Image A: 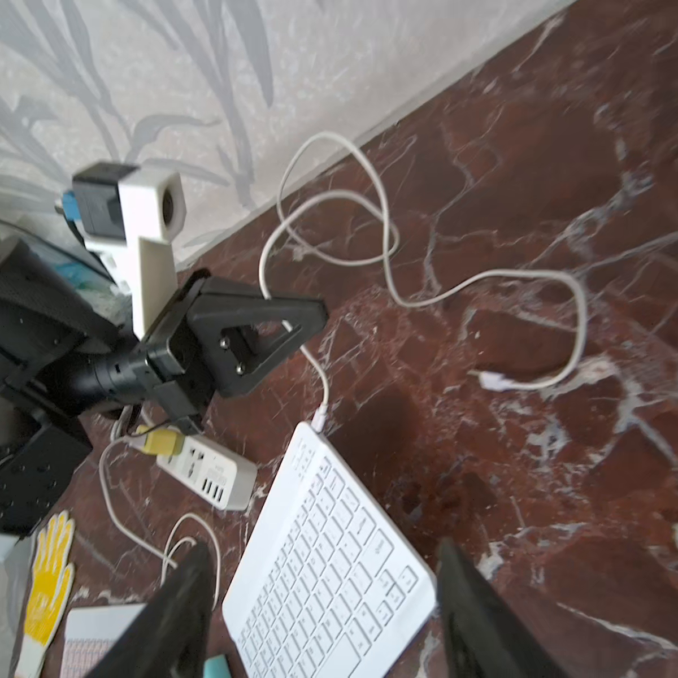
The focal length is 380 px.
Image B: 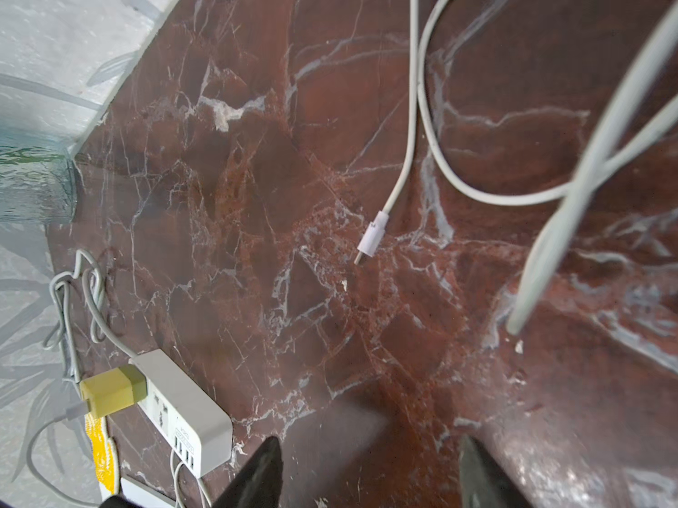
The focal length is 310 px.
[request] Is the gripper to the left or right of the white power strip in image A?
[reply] Right
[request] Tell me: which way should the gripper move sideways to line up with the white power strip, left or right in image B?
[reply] Left
